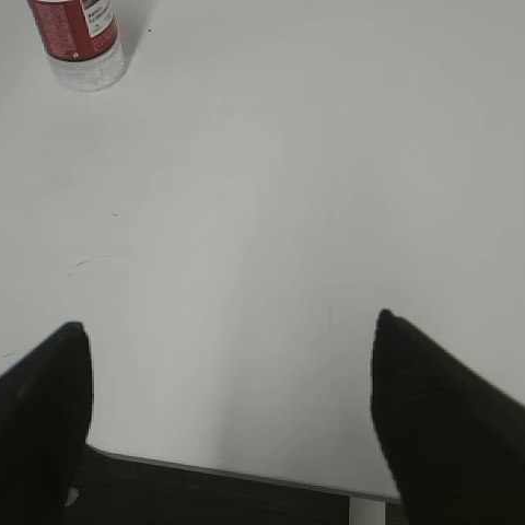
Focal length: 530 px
Input: left/right + up/down from the gripper's centerline to the bottle
Answer in cm. Return JSON. Positive means right and down.
Output: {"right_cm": -11.1, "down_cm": -4.6}
